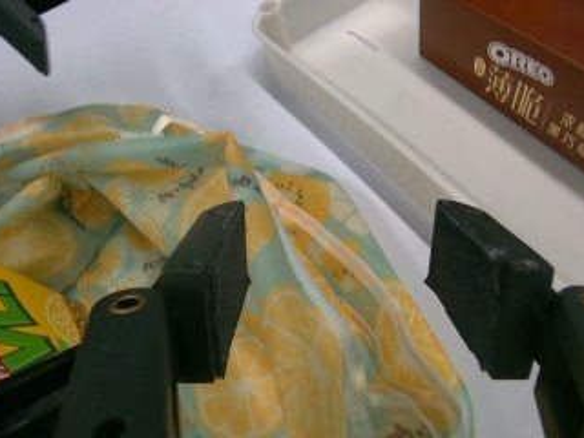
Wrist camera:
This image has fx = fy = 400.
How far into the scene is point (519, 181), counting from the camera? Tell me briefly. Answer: Maybe 8.1 inches.
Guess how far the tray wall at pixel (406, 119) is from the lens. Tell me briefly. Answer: I'd estimate 9.7 inches.
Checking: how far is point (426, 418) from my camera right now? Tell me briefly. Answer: It's about 4.9 inches away.
